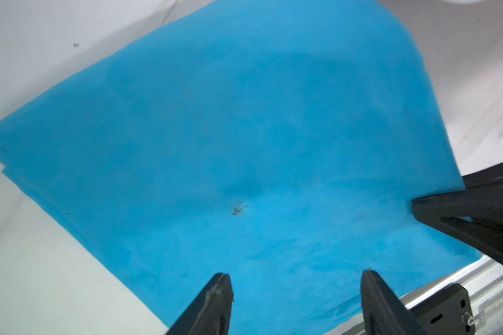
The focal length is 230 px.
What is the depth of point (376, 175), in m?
0.15
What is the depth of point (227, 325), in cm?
8.8
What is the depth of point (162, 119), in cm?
13.1
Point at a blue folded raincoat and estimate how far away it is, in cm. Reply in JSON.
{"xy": [235, 118], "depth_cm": 13.5}
